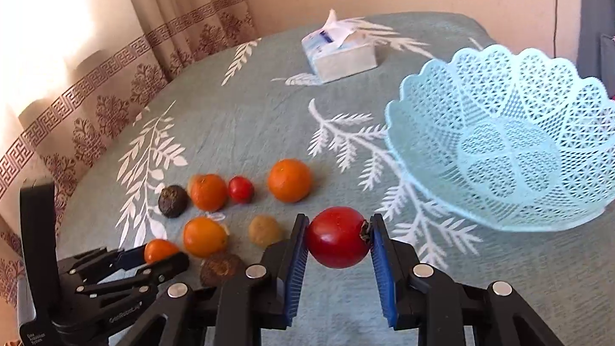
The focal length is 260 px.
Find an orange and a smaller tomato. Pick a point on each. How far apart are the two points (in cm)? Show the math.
Orange: at (288, 182), depth ≈ 21.6 cm
Smaller tomato: at (241, 190), depth ≈ 23.2 cm
Offset across the image ≈ 4.9 cm
Depth offset = 23.2 - 21.6 = 1.6 cm
Total distance = √(offset across the image² + depth offset²) = √(4.9² + 1.6²) = 5.2 cm
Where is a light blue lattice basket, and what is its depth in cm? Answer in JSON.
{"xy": [516, 143], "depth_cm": 20.2}
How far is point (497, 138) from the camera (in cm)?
21.5
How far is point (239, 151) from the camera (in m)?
0.308
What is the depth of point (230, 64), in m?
0.532
